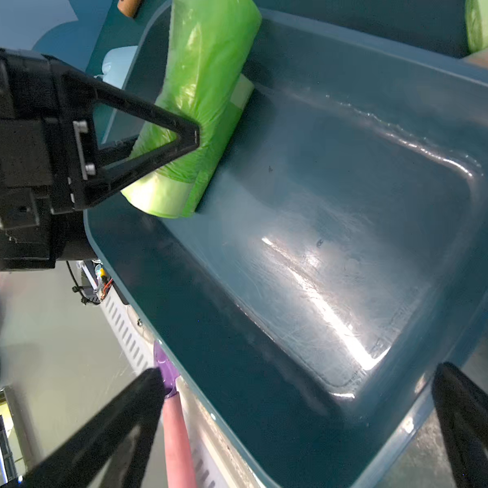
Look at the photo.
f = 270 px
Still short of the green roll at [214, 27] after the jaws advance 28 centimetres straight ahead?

no

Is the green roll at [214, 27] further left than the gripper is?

yes

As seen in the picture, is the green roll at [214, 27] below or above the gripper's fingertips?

above

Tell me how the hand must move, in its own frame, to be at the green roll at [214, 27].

4.9 centimetres left / 11.7 centimetres up / 13.7 centimetres forward

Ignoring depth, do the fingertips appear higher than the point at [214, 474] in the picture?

yes

